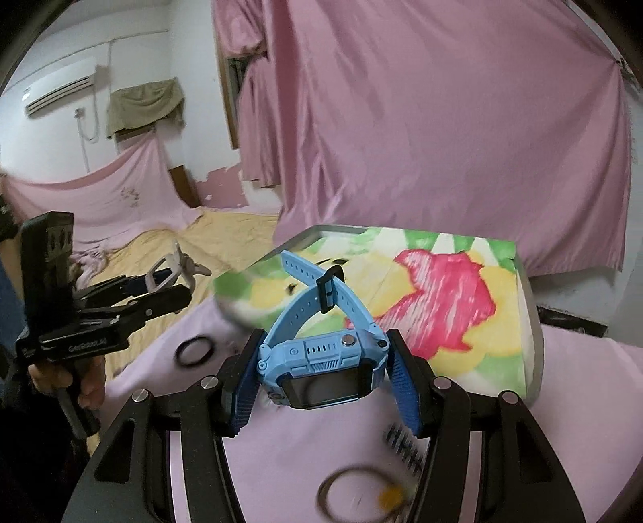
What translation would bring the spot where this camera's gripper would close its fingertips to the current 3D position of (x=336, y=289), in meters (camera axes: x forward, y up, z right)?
(0.006, 0.026, 0.006)

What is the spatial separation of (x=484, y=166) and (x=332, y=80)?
67.7cm

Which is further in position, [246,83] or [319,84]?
[246,83]

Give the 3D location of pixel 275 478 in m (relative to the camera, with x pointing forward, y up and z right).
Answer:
(0.135, -0.156, -0.036)

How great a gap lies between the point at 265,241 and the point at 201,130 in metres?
1.404

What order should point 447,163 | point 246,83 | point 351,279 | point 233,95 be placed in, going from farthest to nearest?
point 233,95 → point 246,83 → point 447,163 → point 351,279

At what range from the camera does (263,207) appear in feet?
5.748

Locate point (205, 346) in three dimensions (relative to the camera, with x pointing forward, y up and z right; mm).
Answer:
(265, -92, -143)

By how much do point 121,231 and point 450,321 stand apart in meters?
2.280

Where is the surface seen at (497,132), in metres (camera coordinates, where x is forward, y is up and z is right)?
(0.600, 0.481, 0.608)

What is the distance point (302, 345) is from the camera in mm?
90

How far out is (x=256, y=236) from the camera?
1387 millimetres

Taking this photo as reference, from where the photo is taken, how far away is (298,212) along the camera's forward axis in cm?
105.2

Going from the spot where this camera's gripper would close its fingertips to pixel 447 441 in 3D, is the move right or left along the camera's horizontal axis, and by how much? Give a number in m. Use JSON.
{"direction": "right", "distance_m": 0.031}

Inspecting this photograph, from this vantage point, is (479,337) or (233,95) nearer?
(479,337)

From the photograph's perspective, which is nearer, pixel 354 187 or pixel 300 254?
pixel 300 254

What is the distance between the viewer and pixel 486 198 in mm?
733

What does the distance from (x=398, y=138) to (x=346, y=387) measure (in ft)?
3.084

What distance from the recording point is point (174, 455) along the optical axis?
145 mm

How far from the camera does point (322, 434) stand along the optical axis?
0.166 m

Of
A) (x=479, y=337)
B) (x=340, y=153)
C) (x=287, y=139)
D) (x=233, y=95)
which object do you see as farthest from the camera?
(x=233, y=95)

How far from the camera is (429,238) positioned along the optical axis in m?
0.347

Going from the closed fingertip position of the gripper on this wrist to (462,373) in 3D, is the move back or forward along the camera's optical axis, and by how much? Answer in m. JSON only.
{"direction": "forward", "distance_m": 0.052}

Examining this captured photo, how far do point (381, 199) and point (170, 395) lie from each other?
94.5 cm

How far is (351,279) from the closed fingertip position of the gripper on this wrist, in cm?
21.1

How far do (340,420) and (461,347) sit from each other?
0.135 metres

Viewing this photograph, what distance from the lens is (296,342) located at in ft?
0.302
